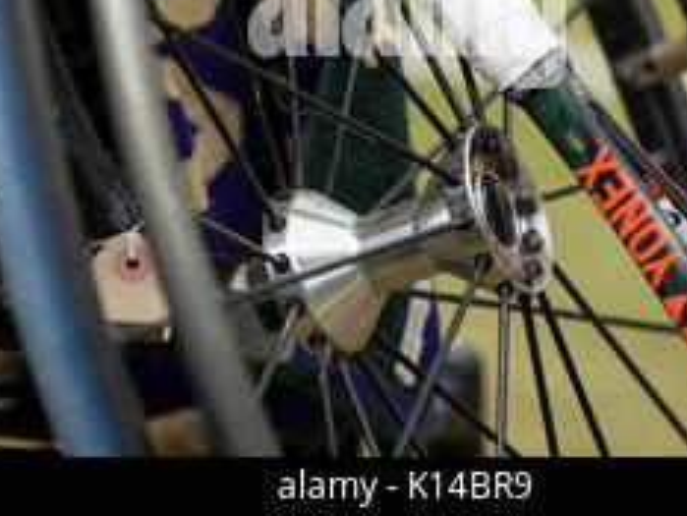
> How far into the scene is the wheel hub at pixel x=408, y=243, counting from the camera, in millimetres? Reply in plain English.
The wheel hub at pixel x=408, y=243 is at a depth of 1309 millimetres.
